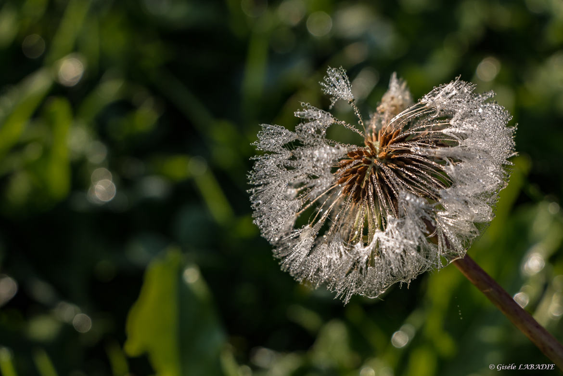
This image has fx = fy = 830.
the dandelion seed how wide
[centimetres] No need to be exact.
4
